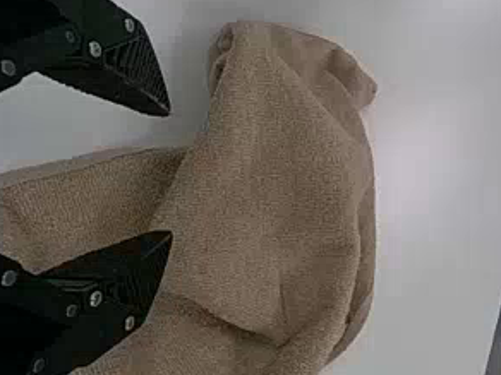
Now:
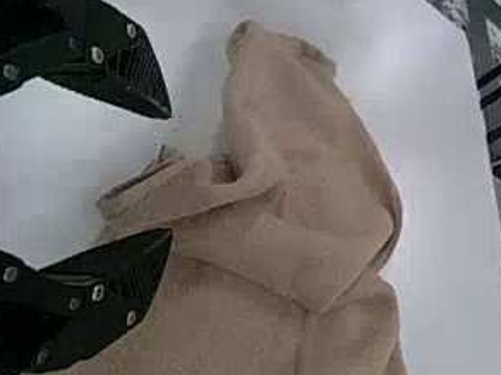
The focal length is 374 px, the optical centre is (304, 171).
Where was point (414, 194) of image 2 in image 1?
[383, 240]
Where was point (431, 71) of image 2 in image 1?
[491, 37]
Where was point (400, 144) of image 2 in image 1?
[390, 160]
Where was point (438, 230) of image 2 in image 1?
[402, 294]
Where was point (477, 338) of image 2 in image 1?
out of view
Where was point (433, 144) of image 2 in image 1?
[446, 160]
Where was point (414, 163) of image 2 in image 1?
[402, 191]
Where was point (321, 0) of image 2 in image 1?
out of view
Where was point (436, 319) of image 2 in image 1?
out of view
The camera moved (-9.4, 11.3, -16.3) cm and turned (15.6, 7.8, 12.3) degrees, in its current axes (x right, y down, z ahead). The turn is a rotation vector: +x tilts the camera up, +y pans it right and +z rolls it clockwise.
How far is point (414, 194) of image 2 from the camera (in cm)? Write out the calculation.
Same point in image 1: (383, 240)
Lens distortion: small
With the camera's turn undone = (383, 240) rotated by (-15.6, -7.8, -12.3) degrees = (361, 335)
Disparity in y = 335 - 194 = 141 px
Pixels from centre = 335 - 171 = 164 px
Depth = (focal length * move down - pixels from centre * move ahead) / disparity = (374 * 11.3 - 164 * (-16.3)) / 141 = (4226.2 - (-2673.2)) / 141 = 6899.4 / 141 = 48.9 cm
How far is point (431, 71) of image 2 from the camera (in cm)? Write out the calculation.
Same point in image 1: (491, 37)
Lens distortion: small
With the camera's turn undone = (491, 37) rotated by (-15.6, -7.8, -12.3) degrees = (403, 120)
Disparity in y = 120 - 71 = 49 px
Pixels from centre = 120 - 171 = -51 px
Depth = (focal length * move down - pixels from centre * move ahead) / disparity = (374 * 11.3 - (-51) * (-16.3)) / 49 = (4226.2 - 831.3) / 49 = 3394.9 / 49 = 69.3 cm
